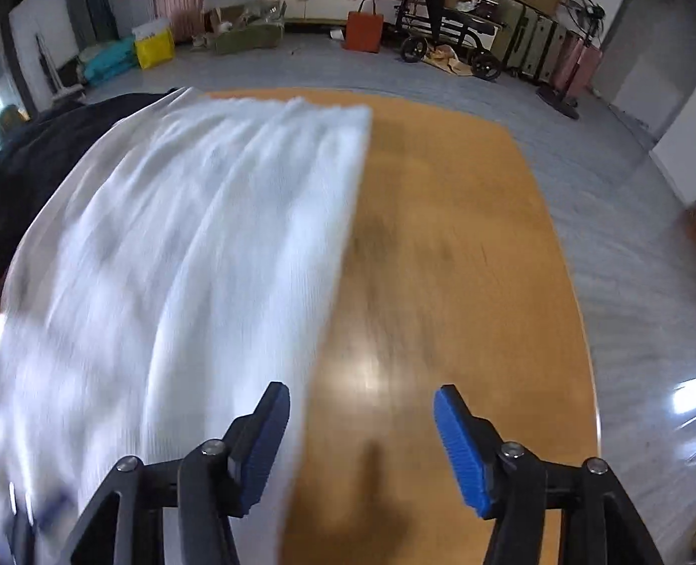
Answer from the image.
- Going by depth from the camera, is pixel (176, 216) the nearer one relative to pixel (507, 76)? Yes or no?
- Yes.
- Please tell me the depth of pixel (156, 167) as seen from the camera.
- About 261 millimetres.
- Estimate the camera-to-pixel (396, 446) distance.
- About 176 millimetres.
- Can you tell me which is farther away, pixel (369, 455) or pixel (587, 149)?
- Pixel (587, 149).
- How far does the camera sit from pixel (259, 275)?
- About 203 millimetres.
